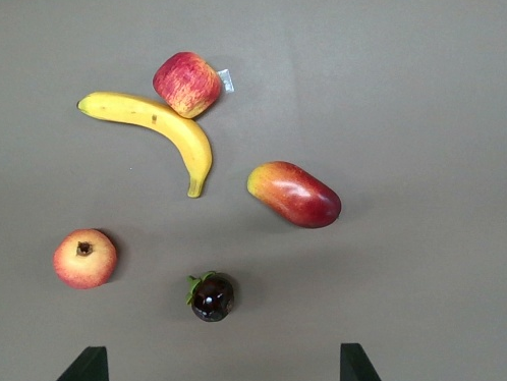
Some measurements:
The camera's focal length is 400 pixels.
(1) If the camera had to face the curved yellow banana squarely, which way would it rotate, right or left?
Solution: Left.
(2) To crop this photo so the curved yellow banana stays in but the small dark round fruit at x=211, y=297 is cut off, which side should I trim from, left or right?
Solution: Right.
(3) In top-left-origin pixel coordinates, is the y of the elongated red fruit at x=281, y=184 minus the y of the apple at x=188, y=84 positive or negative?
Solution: Positive.
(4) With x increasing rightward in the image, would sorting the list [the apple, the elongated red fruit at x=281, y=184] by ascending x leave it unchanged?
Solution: Yes.
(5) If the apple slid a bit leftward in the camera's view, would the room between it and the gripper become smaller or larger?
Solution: Larger.
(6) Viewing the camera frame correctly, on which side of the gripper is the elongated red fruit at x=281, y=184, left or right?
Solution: Right.
